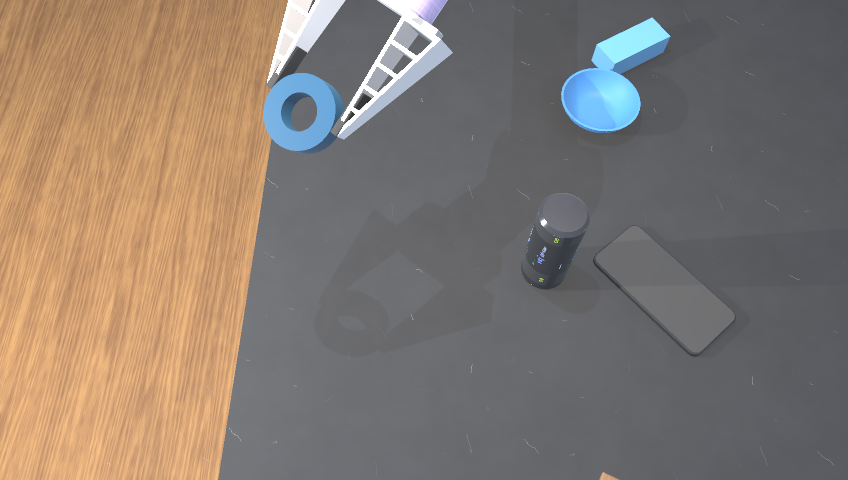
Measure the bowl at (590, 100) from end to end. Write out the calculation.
Actual span ≈ 9.8 cm
Opposite edges: (562, 100), (639, 100)
Apparent span = 639 - 562 = 77 px
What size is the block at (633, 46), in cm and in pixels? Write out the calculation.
Actual span ≈ 10.3 cm
Opposite edges: (596, 65), (664, 31)
Apparent span = √((664 - 596)² + (65 - 31)²) = 76 px
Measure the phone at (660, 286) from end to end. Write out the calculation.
Actual span ≈ 15.9 cm
Opposite edges: (612, 241), (716, 338)
Apparent span = √((716 - 612)² + (338 - 241)²) = 142 px
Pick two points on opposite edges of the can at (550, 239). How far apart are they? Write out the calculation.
Actual span ≈ 5.0 cm
Opposite edges: (531, 233), (577, 249)
Apparent span = √((577 - 531)² + (249 - 233)²) = 49 px
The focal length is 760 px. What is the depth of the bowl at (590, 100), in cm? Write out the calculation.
Depth = focal length × actual span / apparent span = 760 × 9.8 / 77 = 96.7 cm
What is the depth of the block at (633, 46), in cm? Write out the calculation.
Depth = focal length × actual span / apparent span = 760 × 10.3 / 76 = 103.0 cm
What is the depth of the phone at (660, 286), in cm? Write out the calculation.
Depth = focal length × actual span / apparent span = 760 × 15.9 / 142 = 85.1 cm
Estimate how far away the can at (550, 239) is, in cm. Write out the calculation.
Depth = focal length × actual span / apparent span = 760 × 5.0 / 49 = 77.6 cm
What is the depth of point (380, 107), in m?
0.616
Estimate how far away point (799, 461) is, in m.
0.796
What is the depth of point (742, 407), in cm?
82.1
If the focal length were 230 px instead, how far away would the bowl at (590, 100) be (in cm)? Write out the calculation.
Depth = focal length × actual span / apparent span = 230 × 9.8 / 77 = 29.3 cm
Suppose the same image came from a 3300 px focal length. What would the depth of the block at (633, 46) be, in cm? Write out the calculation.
Depth = focal length × actual span / apparent span = 3300 × 10.3 / 76 = 447.2 cm
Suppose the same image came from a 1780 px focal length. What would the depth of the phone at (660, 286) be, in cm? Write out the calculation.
Depth = focal length × actual span / apparent span = 1780 × 15.9 / 142 = 199.3 cm
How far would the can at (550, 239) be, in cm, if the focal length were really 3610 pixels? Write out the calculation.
Depth = focal length × actual span / apparent span = 3610 × 5.0 / 49 = 368.4 cm
